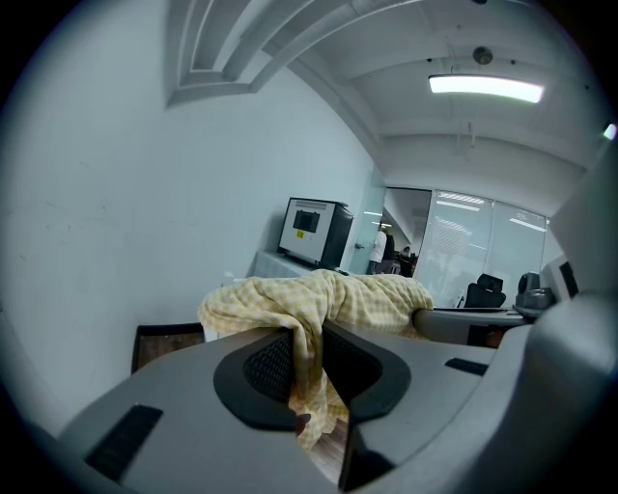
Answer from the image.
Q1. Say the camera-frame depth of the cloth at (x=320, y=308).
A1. I'd estimate 9.6 cm.

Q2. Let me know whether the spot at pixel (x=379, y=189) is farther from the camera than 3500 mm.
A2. no

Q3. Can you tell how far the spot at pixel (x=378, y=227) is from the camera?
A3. 270.4 cm from the camera.

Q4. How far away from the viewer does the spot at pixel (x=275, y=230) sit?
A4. It's about 128.1 cm away.

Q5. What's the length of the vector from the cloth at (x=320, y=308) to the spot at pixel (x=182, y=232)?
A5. I'd say 109.2 cm.

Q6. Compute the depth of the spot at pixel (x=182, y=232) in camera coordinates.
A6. The depth is 78.6 cm.

